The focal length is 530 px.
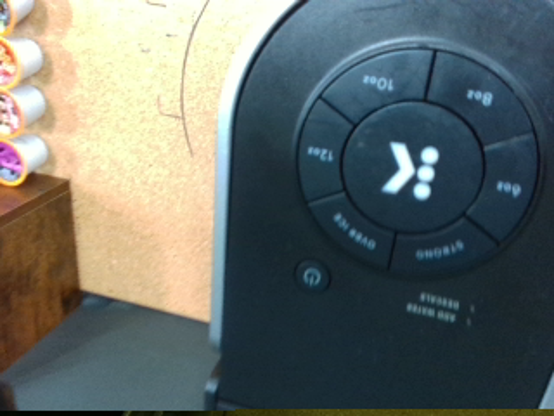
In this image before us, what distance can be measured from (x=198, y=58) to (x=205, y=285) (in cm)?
24.3

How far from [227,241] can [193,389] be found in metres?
0.379

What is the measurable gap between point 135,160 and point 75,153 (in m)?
0.072

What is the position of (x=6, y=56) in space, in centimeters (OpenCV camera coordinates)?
(-26.0, -14.0, 49.5)

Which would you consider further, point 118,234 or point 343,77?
point 118,234

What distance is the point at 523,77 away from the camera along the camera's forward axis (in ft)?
0.441

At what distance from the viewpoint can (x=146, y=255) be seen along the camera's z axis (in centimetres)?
59.0

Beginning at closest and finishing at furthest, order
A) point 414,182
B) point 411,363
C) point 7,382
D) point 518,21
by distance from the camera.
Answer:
point 518,21 → point 414,182 → point 411,363 → point 7,382

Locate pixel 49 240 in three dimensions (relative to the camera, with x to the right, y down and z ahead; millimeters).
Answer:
(-252, 35, 567)

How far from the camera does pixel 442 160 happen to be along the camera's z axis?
5.81 inches

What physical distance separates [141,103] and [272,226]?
38.9 centimetres

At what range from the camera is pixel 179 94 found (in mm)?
504

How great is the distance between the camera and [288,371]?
194 mm

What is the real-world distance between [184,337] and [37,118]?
0.276 metres

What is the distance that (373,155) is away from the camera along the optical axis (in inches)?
6.00

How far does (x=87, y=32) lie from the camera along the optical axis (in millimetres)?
507

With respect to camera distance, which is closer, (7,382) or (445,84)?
(445,84)

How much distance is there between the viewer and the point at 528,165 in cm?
14.2

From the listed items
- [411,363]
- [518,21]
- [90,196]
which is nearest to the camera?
[518,21]

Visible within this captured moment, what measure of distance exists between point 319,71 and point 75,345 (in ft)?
1.676

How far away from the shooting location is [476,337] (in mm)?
166

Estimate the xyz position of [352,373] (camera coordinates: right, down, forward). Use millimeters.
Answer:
(23, 58, 186)

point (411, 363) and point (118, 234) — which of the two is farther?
point (118, 234)
